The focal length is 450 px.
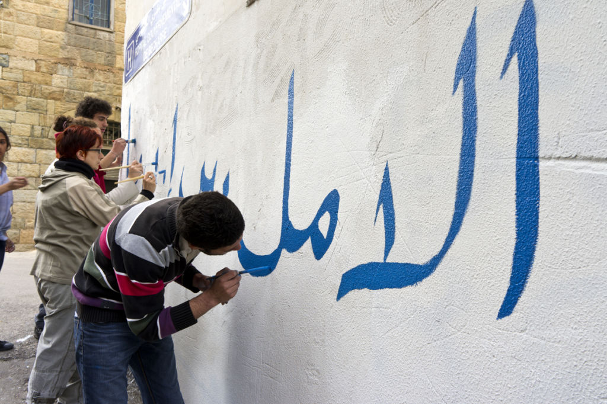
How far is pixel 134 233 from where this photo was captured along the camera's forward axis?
1554mm

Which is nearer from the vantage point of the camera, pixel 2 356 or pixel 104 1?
pixel 2 356

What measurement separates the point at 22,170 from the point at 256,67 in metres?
7.96

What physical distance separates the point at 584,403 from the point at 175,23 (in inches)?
128

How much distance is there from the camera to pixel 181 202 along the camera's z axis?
158 cm

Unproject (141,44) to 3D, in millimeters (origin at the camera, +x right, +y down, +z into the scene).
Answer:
(-1471, -1433, 4129)

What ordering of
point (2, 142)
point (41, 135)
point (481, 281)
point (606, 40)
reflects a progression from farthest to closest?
point (41, 135)
point (2, 142)
point (481, 281)
point (606, 40)

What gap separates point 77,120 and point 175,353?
5.09 feet

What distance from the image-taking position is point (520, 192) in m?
1.02

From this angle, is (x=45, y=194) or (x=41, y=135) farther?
(x=41, y=135)

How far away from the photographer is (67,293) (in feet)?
8.15

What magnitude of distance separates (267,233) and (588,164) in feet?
4.32

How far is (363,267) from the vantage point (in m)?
1.44

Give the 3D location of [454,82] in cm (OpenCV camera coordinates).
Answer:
(40, -31, 119)

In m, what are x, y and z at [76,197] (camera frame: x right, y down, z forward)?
(-1.19, -0.02, 2.39)

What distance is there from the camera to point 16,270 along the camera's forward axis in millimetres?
6543

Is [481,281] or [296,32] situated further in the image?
[296,32]

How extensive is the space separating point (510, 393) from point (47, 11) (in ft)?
33.2

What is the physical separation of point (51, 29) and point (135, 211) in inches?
347

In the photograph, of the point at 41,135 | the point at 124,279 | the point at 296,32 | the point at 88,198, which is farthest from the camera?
the point at 41,135

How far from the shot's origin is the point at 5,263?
23.2 ft

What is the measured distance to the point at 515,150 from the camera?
3.40 feet

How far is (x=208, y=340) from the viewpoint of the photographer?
242 centimetres
